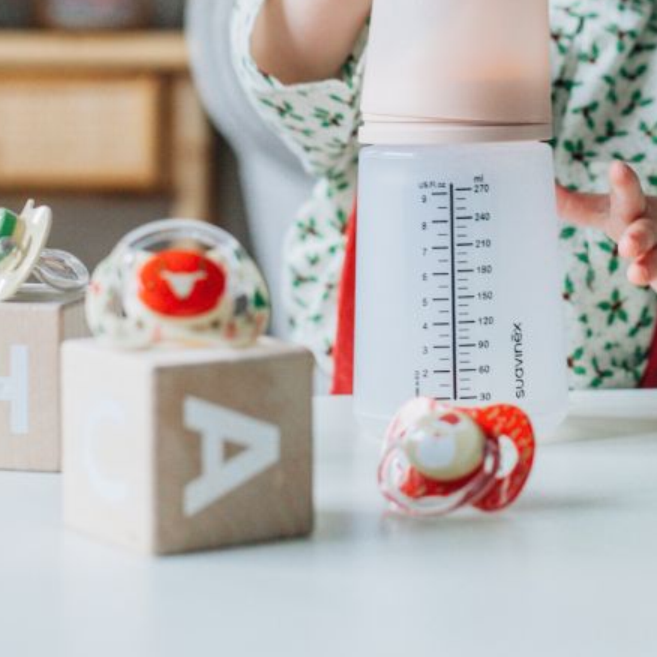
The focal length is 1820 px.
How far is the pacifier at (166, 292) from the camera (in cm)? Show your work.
Edge pixels: (84, 296), (270, 296)
Actual span ≈ 5.5 cm
Apparent span = 270 - 84 = 186 px
Distance = focal length * actual span / apparent span = 1820 * 5.5 / 186 = 53.8 cm
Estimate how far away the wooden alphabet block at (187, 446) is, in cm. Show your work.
Edge pixels: (61, 446), (314, 446)
Actual span ≈ 7.4 cm
Apparent span = 314 - 61 = 253 px
Distance = focal length * actual span / apparent span = 1820 * 7.4 / 253 = 53.2 cm
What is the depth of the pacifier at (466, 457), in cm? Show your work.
Edge pixels: (380, 457), (535, 457)
Actual span ≈ 4.9 cm
Apparent span = 535 - 380 = 155 px
Distance = focal length * actual span / apparent span = 1820 * 4.9 / 155 = 57.5 cm
